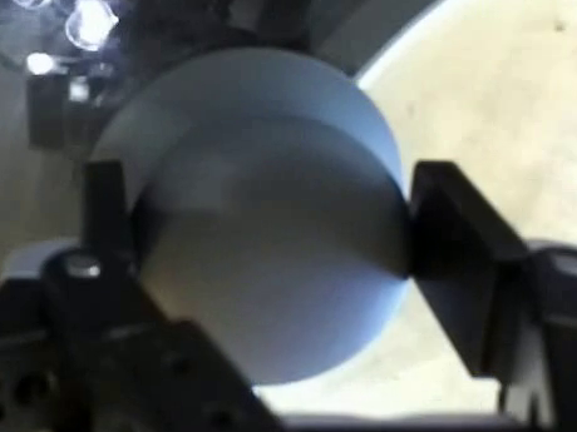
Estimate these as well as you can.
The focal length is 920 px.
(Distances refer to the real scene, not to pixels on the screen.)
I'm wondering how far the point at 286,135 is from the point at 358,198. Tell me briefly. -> About 17 millimetres, straight-line.
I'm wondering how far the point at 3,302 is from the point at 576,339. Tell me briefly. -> About 69 millimetres, straight-line.
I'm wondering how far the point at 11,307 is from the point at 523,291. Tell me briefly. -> About 69 millimetres, straight-line.
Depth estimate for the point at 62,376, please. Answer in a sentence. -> Its depth is about 116 millimetres.
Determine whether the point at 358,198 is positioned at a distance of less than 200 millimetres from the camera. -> Yes.
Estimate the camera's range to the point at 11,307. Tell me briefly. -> Close to 120 millimetres.
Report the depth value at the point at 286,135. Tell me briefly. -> Close to 172 millimetres.
